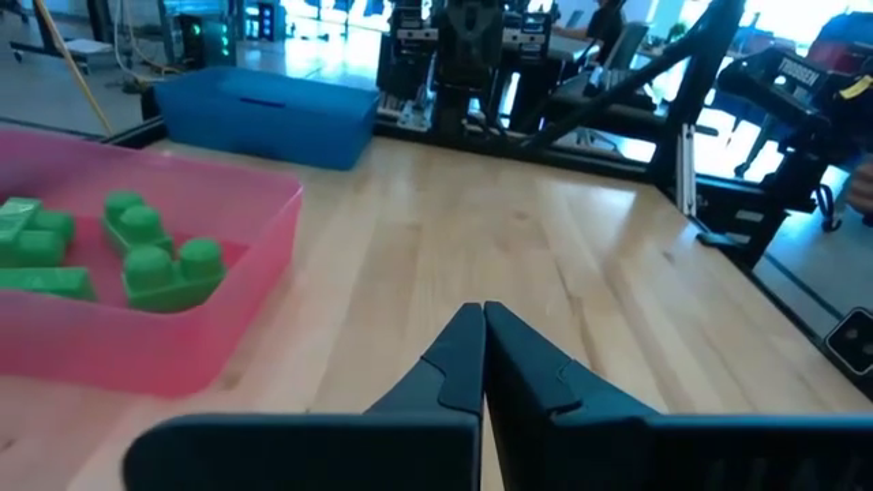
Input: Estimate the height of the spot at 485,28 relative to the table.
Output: about 19.3 cm
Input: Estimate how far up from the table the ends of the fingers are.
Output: about 15.1 cm
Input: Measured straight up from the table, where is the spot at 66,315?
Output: about 5.3 cm
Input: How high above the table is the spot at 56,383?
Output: about 0.0 cm
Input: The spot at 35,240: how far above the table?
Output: about 2.8 cm
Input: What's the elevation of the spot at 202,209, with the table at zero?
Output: about 2.6 cm
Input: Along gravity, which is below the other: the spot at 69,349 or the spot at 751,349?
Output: the spot at 751,349
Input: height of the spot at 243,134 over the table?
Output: about 2.9 cm
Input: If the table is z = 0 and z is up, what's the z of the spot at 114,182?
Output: about 3.8 cm
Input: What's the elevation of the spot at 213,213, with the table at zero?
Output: about 2.5 cm
